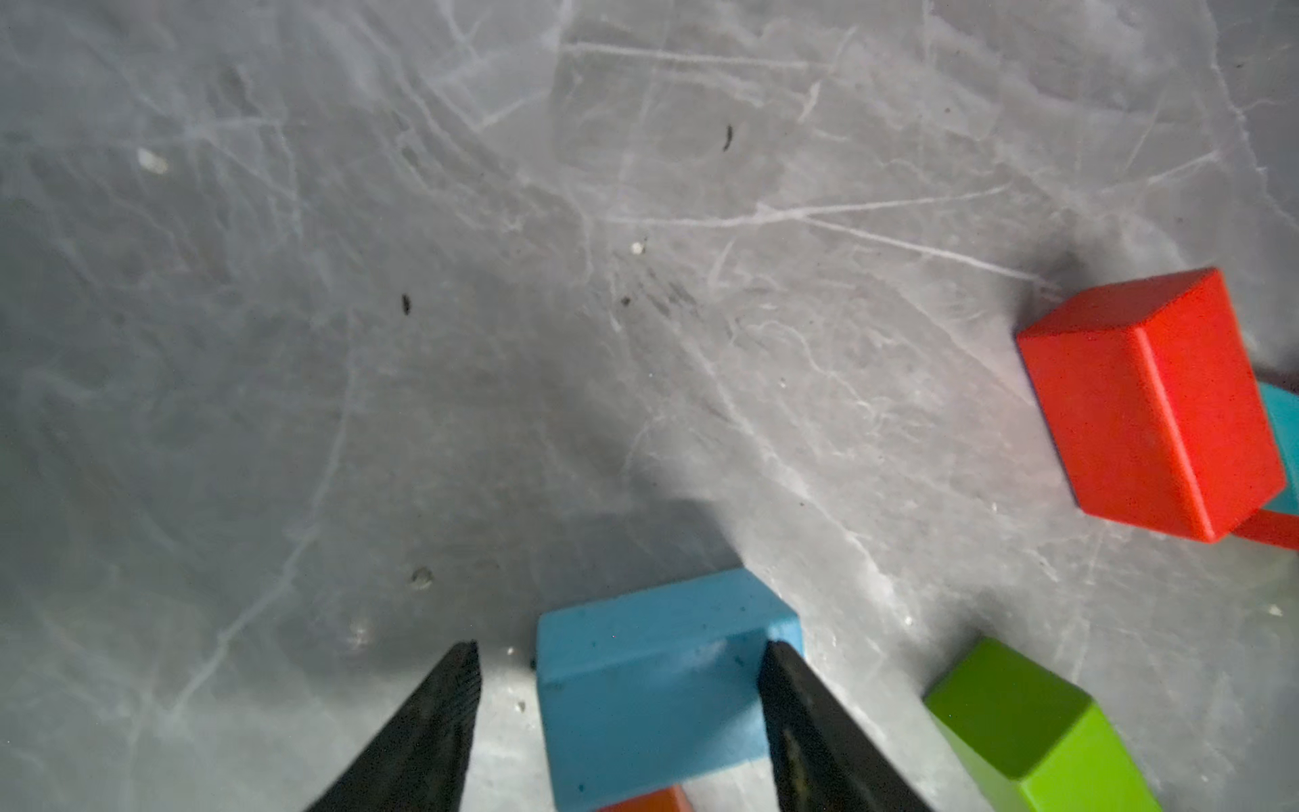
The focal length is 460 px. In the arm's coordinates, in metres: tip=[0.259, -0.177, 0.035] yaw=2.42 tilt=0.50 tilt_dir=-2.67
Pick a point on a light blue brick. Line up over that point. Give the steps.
Light blue brick: pixel (647, 661)
Going straight down, the gripper lands at: (636, 663)
Error right in the picture ≈ 0.000 m
Error up in the picture ≈ 0.003 m
Picture right, in the arm's axes = (cos(yaw), sin(yaw)) = (cos(2.42), sin(2.42)) = (-0.751, 0.661)
Picture up, in the arm's axes = (-sin(yaw), cos(yaw)) = (-0.661, -0.751)
Move = error right × picture right + error up × picture up = 0.000 × (-0.751, 0.661) + 0.003 × (-0.661, -0.751) = (-0.002, -0.002) m
Target = tip + move = (0.259, -0.177) + (-0.002, -0.002) = (0.257, -0.179) m
Length of the move = √((-0.002)² + (-0.002)²) = 0.003 m
Already lined up (within 0.02 m)? 0.003 < 0.02, so yes
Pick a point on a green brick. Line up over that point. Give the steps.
Green brick: pixel (1035, 742)
Going straight down, the gripper lands at: (636, 663)
Error right in the picture ≈ 0.102 m
Error up in the picture ≈ -0.029 m
Picture right, in the arm's axes = (cos(yaw), sin(yaw)) = (cos(2.42), sin(2.42)) = (-0.751, 0.661)
Picture up, in the arm's axes = (-sin(yaw), cos(yaw)) = (-0.661, -0.751)
Move = error right × picture right + error up × picture up = 0.102 × (-0.751, 0.661) + (-0.029) × (-0.661, -0.751) = (-0.057, 0.089) m
Target = tip + move = (0.259, -0.177) + (-0.057, 0.089) = (0.202, -0.088) m
Length of the move = √((-0.057)² + 0.089²) = 0.106 m
Already lined up (within 0.02 m)? 0.106 ≥ 0.02, so no
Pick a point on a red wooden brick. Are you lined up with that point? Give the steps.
Red wooden brick: pixel (1134, 356)
Going straight down, the gripper lands at: (636, 663)
Error right in the picture ≈ 0.122 m
Error up in the picture ≈ 0.061 m
Picture right, in the arm's axes = (cos(yaw), sin(yaw)) = (cos(2.42), sin(2.42)) = (-0.751, 0.661)
Picture up, in the arm's axes = (-sin(yaw), cos(yaw)) = (-0.661, -0.751)
Move = error right × picture right + error up × picture up = 0.122 × (-0.751, 0.661) + 0.061 × (-0.661, -0.751) = (-0.132, 0.035) m
Target = tip + move = (0.259, -0.177) + (-0.132, 0.035) = (0.127, -0.142) m
Length of the move = √((-0.132)² + 0.035²) = 0.137 m
Lined up (within 0.02 m)? 0.137 ≥ 0.02, so no
